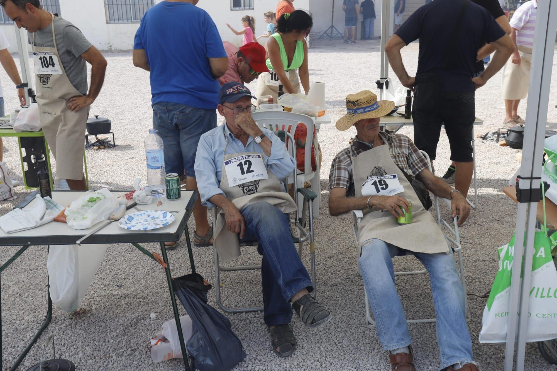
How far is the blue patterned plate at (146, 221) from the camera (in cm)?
236.3
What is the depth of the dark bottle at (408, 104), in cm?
455.5
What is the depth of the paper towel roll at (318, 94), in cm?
462.1
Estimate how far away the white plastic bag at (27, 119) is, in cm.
439.5
